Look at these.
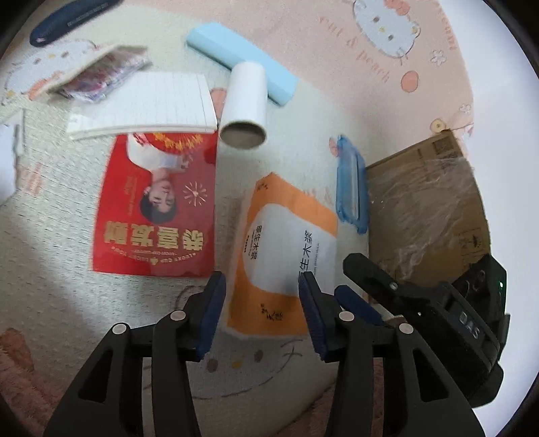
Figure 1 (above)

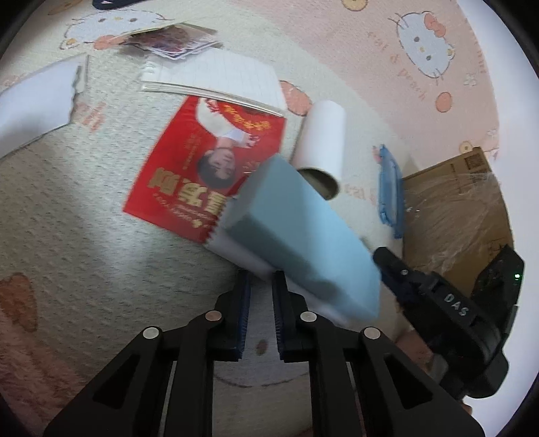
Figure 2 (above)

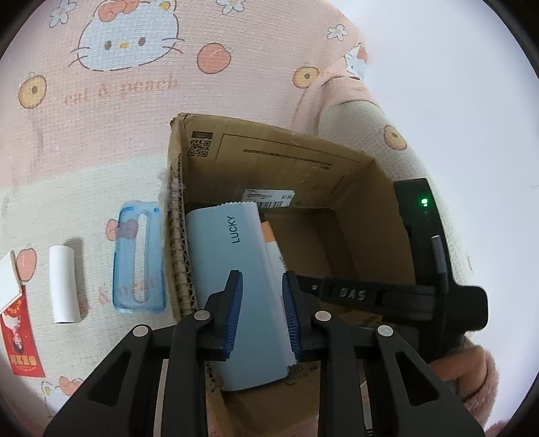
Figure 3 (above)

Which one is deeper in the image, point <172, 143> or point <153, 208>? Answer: point <153, 208>
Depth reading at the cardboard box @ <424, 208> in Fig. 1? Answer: 23.0 centimetres
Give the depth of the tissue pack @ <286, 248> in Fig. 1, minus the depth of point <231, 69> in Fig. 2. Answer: -2.6 centimetres
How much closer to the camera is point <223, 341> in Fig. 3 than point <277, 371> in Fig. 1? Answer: 8.4 centimetres
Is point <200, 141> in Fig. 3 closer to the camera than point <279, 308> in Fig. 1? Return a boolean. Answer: false
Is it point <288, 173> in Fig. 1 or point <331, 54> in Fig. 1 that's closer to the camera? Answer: point <288, 173> in Fig. 1
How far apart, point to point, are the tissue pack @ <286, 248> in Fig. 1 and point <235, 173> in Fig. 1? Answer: 8.0 centimetres
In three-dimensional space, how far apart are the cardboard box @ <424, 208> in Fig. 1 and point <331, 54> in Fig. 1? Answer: 31.0 centimetres
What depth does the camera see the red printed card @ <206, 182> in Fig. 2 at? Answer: 12.8 centimetres
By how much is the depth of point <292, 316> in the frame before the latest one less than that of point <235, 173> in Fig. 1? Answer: 9.0 centimetres
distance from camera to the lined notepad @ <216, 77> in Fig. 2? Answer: 14.7 centimetres
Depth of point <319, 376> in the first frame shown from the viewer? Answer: 18.0 centimetres
